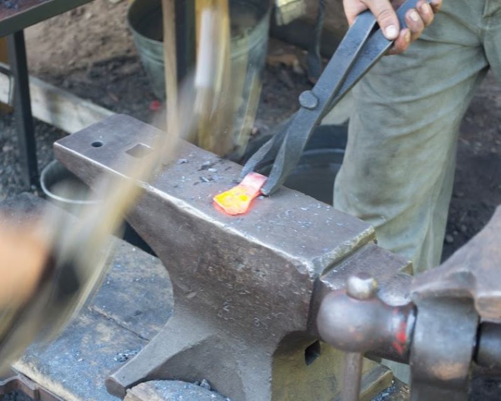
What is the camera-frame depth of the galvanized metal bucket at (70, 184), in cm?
302.0
